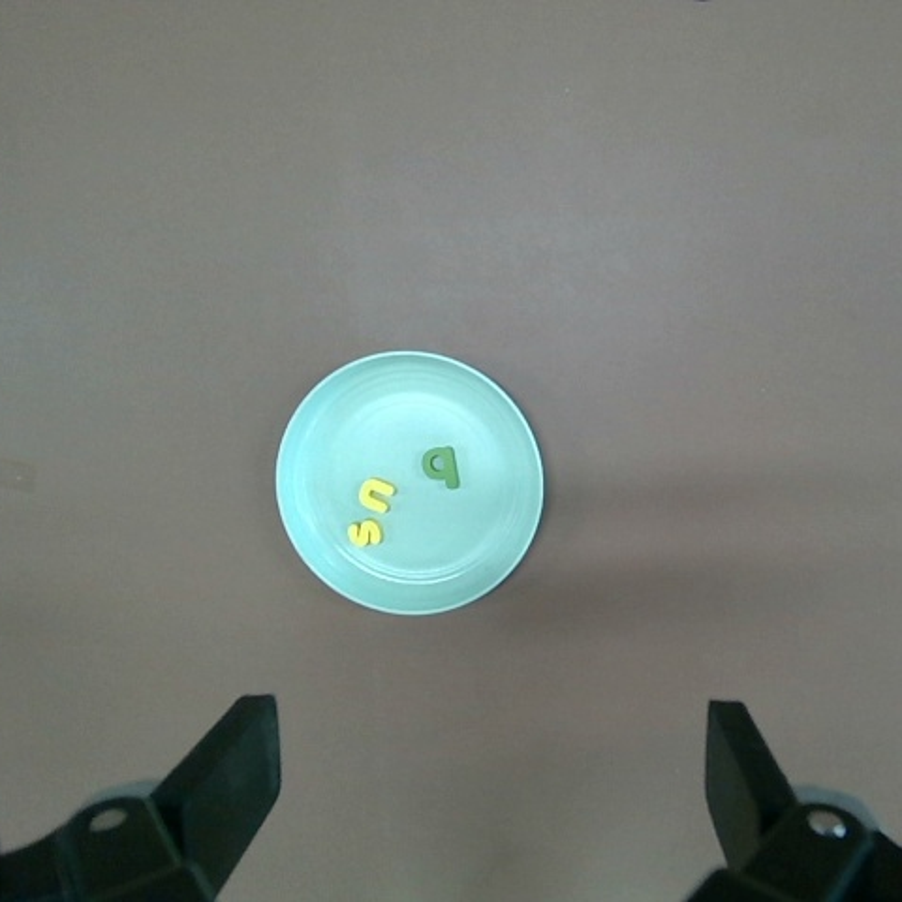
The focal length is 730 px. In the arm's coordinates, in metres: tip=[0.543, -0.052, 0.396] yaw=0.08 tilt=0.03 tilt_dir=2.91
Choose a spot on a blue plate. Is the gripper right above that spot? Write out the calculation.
Blue plate: pixel (406, 465)
Where the gripper would land: (542, 480)
Offset right in the image ~ -0.104 m
Offset up in the image ~ 0.010 m
Image right, in the arm's axes = (cos(yaw), sin(yaw)) = (cos(0.08), sin(0.08)) = (0.997, 0.080)
Image up, in the arm's axes = (-sin(yaw), cos(yaw)) = (-0.080, 0.997)
Move = offset right * image right + offset up * image up = -0.104 * (0.997, 0.080) + 0.010 * (-0.080, 0.997) = (-0.104, 0.002) m
Target = tip + move = (0.543, -0.052) + (-0.104, 0.002) = (0.439, -0.050) m
Length of the move = sqrt((-0.104)**2 + 0.002**2) = 0.104 m
Lined up (within 0.02 m)? 0.104 >= 0.02, so no
